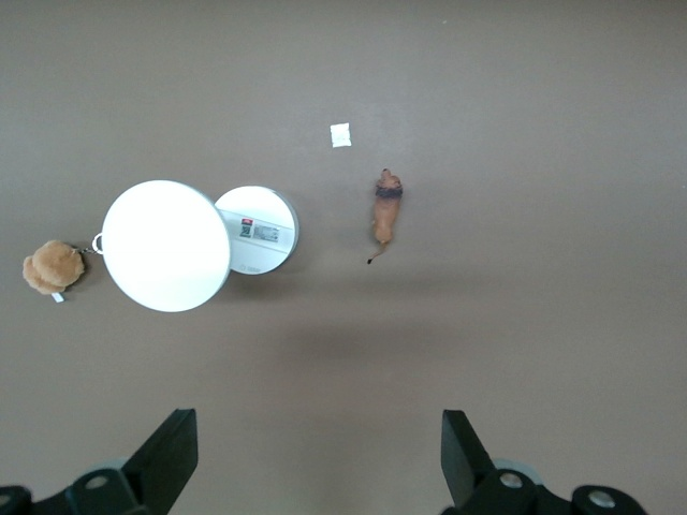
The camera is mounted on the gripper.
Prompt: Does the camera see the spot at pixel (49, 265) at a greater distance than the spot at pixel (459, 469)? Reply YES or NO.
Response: YES

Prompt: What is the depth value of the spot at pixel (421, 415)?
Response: 61.9 cm

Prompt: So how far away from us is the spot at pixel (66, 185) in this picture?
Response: 58.1 cm

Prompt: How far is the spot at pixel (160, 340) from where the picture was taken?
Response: 61.5 cm

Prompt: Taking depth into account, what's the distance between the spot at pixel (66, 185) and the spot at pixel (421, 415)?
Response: 61.0 cm

